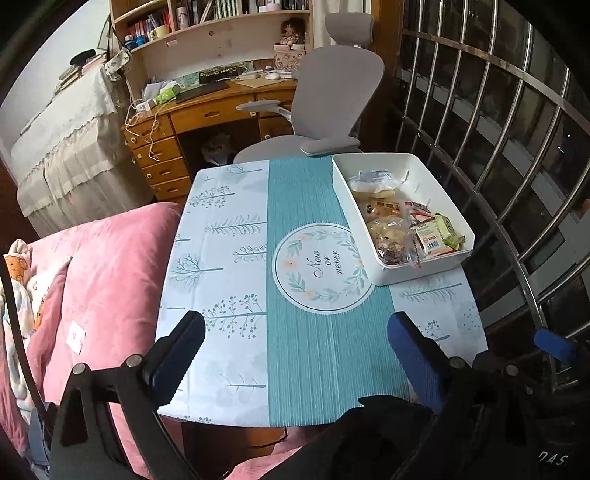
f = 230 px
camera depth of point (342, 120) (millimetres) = 789
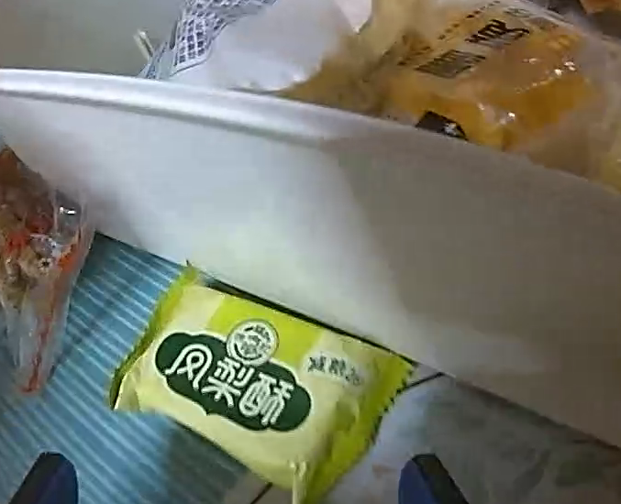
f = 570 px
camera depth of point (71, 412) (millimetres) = 160
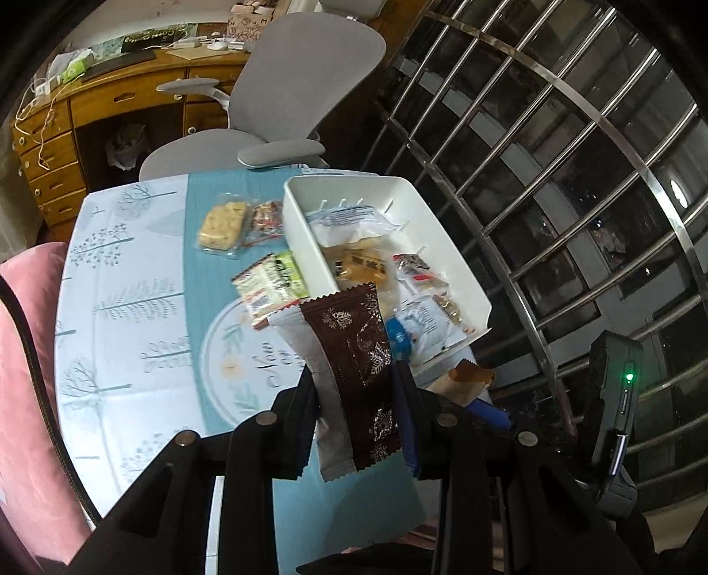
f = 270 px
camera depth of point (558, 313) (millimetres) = 429
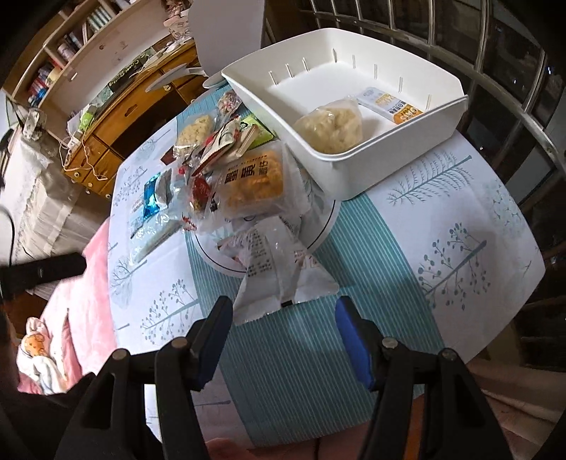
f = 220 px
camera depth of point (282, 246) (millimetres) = 175
